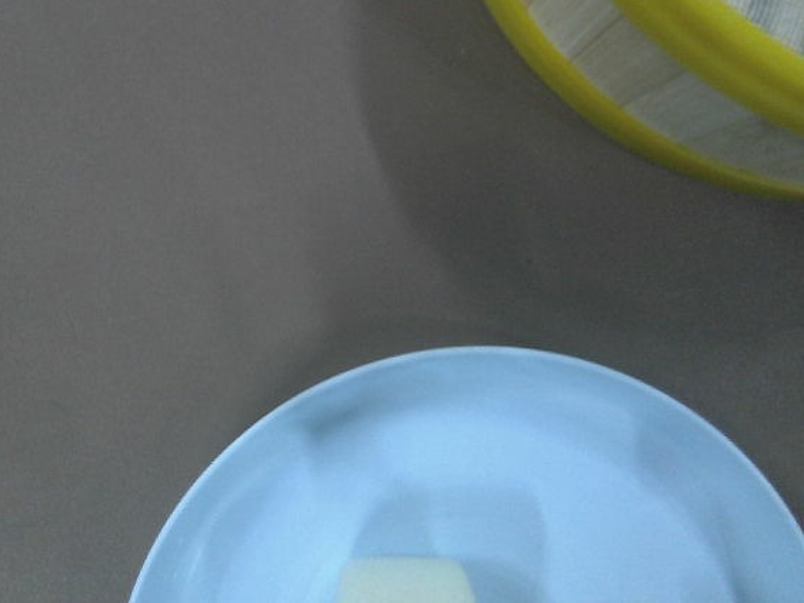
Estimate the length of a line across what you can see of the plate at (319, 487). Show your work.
Real span ≈ 13.9 cm
Edges: (202, 475), (763, 475)
Apparent span = 763 − 202 = 561 px
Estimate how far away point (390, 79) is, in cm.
18.8
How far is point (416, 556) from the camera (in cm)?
18.4
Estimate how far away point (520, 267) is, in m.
0.187
